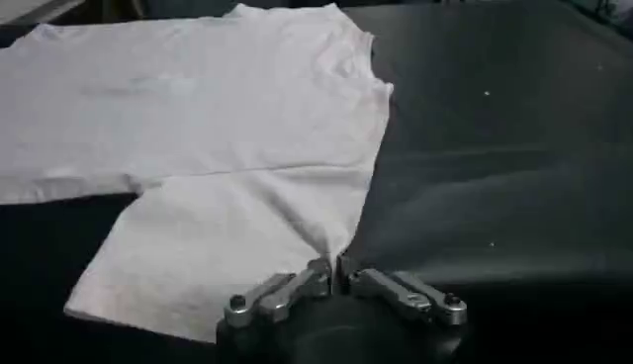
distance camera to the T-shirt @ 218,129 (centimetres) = 33.1
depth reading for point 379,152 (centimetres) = 31.8
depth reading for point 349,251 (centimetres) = 22.4
